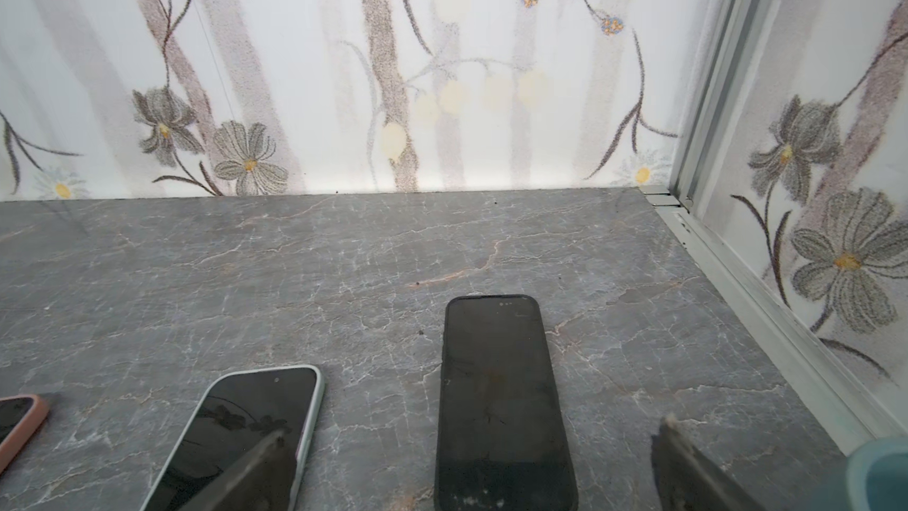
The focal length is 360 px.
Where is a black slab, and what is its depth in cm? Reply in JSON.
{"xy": [503, 415], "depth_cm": 21.6}
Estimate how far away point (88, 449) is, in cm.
21.6
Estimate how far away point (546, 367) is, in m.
0.240
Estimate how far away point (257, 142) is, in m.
0.485
